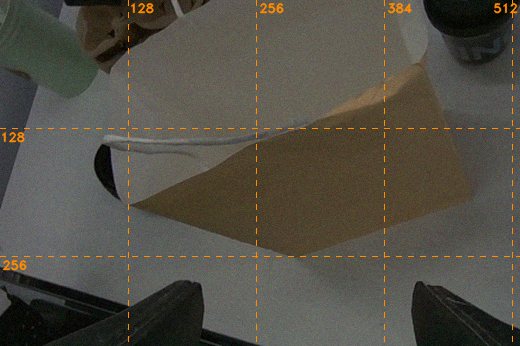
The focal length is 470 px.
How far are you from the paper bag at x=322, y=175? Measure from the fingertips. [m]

0.181

